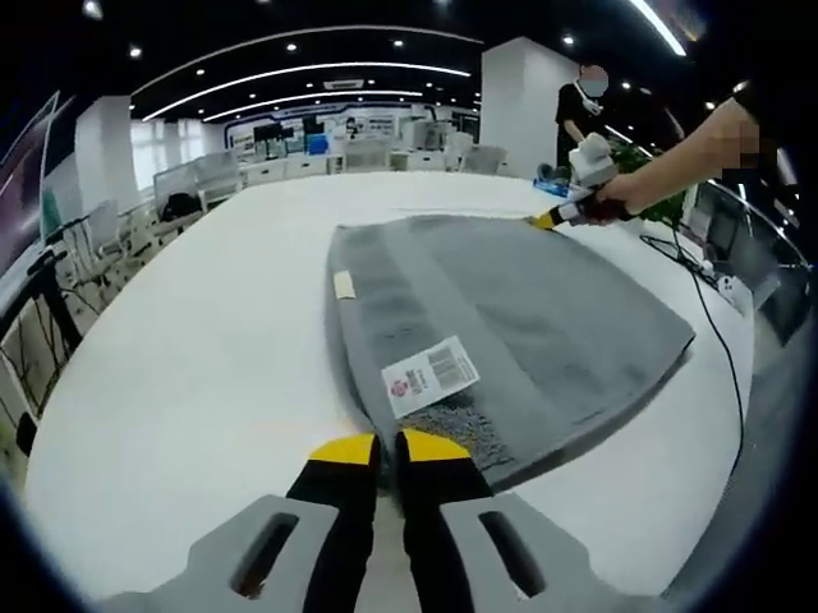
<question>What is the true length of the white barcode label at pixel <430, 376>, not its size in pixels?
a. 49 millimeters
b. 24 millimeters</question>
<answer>a.</answer>
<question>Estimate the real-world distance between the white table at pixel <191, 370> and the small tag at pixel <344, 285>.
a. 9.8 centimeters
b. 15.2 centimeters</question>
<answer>b.</answer>
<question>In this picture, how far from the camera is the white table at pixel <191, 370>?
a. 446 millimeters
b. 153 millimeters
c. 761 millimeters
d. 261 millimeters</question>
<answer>b.</answer>
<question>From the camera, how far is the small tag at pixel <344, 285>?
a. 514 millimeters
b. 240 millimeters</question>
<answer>b.</answer>
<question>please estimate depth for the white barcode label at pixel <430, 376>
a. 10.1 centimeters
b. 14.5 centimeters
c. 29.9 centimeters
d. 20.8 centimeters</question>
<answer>b.</answer>
